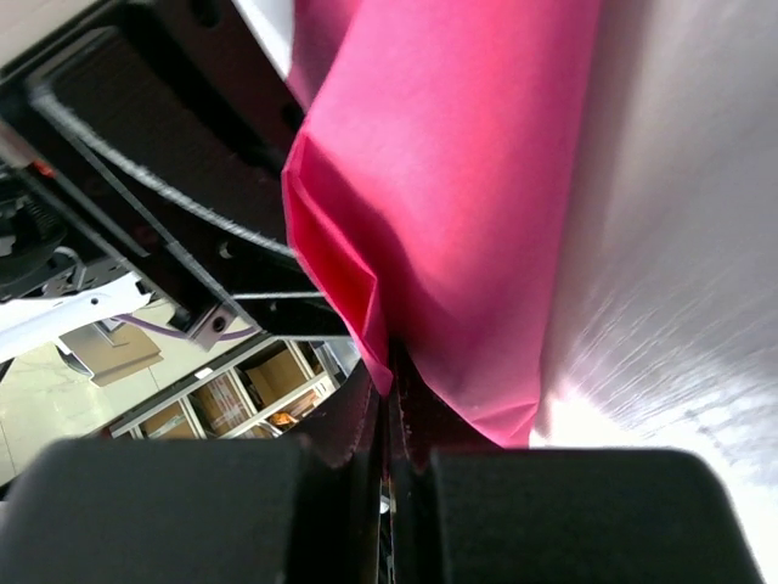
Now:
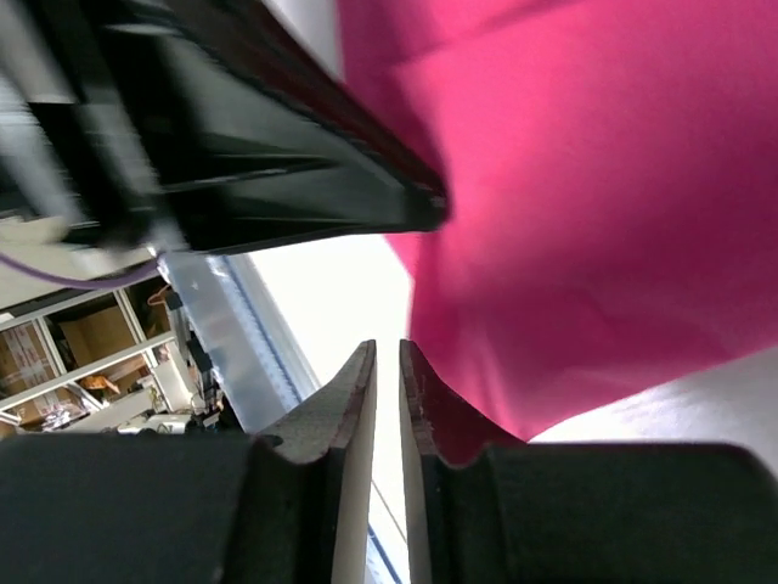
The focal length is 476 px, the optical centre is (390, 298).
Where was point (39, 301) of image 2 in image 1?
[228, 354]
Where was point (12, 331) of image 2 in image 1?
[213, 382]
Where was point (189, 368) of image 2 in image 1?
hidden
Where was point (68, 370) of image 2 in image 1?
[258, 410]
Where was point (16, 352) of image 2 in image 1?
[218, 399]
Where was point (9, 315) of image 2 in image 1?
[209, 369]
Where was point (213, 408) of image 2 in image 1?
hidden
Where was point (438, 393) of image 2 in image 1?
on the gripper
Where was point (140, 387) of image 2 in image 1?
hidden
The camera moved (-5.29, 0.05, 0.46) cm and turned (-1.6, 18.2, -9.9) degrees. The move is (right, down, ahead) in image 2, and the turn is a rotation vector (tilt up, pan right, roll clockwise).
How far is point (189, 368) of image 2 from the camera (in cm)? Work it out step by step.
In image 1: hidden, so can't triangulate
Estimated depth ≈ 100.6 cm
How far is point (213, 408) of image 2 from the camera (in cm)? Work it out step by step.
In image 1: hidden, so can't triangulate
Estimated depth ≈ 107.4 cm
